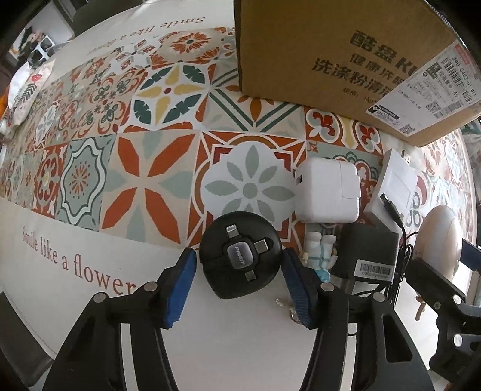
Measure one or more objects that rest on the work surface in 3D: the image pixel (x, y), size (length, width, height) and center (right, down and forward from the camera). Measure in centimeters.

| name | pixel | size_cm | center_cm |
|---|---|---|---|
| white charger | [327, 190] | [4.7, 4.3, 2.9] | [6.1, -0.1, 12.5] |

